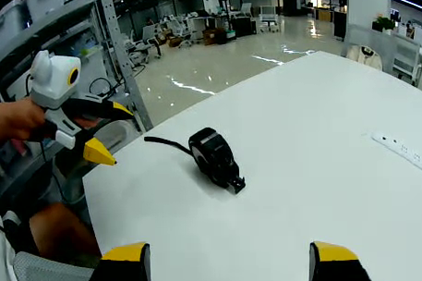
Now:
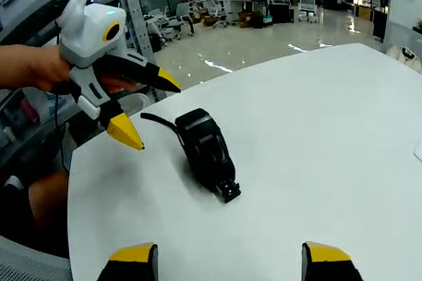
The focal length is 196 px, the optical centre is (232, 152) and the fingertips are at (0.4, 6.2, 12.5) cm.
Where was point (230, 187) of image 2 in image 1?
[237, 182]
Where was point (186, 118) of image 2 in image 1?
[199, 136]
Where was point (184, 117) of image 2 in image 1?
[196, 135]
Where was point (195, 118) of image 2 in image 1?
[206, 135]
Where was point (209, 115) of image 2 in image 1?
[216, 131]
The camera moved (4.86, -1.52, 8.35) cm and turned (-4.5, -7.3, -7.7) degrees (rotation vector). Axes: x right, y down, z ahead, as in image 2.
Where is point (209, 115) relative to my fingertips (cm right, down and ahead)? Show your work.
Match in image 1: (216, 131)
Lens distortion: small
Corrected for the turn = (216, 131) rotated by (4.5, 7.3, 7.7) degrees = (245, 115)
Shift in x = 245 - 209 = 36 px
Pixels from centre = 245 - 232 = 13 px
Depth = (focal length · move right - pixels from centre · move ahead) / shift = (196 · 4.86 - 13 · 8.35) / 36 = (952.56 - 108.55) / 36 = 844.01 / 36 = 23.4 cm
Right of the camera ≈ -2.9 cm
Down from the camera ≈ -4.6 cm
Offset = (right, down, depth) - fingertips = (-2.9, -4.6, 23.4) - (0.4, 6.2, 12.5) = (-3.3, -10.8, 10.9) cm
Is that point where the fingertips would close? no
